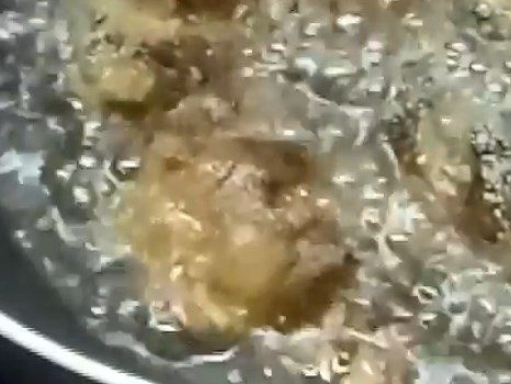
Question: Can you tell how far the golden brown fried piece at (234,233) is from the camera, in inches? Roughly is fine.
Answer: 18 in

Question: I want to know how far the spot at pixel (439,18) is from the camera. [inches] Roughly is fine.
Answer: 20 in

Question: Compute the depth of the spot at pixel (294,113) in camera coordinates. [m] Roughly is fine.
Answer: 0.51 m

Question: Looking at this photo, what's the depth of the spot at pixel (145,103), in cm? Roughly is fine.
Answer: 50 cm

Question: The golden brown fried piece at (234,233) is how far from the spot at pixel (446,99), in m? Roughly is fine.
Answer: 0.06 m

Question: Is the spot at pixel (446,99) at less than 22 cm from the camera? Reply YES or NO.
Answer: NO

